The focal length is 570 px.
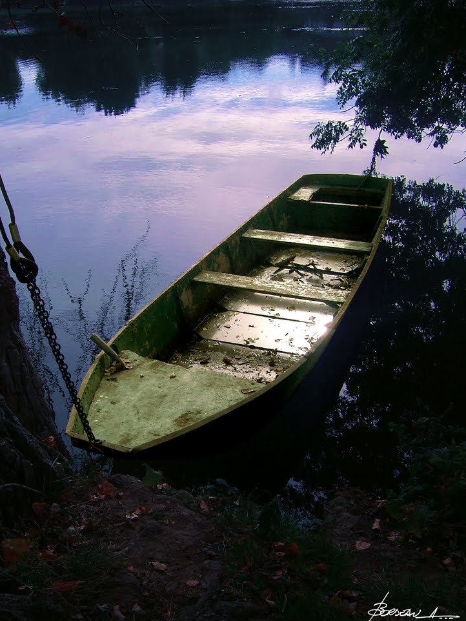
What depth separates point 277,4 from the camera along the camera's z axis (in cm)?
4645

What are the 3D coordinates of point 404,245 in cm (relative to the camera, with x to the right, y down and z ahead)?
(377, -143, 1241)

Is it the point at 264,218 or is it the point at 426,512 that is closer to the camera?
the point at 426,512

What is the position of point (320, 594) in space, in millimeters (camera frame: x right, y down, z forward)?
(540, 1752, 3495)

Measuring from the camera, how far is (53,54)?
29495 mm

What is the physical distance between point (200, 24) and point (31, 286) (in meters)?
39.4

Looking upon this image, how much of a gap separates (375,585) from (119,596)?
165cm

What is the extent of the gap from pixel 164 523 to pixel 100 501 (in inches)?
19.3

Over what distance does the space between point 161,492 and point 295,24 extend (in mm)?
39052

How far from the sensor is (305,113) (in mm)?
21659

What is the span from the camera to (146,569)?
3.50 m

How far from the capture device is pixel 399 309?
33.0 feet

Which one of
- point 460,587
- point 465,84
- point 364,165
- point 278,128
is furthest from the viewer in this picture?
point 278,128

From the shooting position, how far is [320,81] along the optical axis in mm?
26944

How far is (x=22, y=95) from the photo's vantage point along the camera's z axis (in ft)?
77.8

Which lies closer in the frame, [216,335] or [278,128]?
[216,335]

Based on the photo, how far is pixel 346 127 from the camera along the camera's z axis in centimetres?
1437

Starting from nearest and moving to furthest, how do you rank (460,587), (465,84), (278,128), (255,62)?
(460,587) < (465,84) < (278,128) < (255,62)

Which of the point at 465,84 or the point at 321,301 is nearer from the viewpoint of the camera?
the point at 321,301

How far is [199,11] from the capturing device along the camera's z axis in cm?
4292

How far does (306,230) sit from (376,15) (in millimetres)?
4988

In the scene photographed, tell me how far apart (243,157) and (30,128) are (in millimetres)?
7800

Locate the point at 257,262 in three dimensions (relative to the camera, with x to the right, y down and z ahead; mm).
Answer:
(457, -883, 10367)
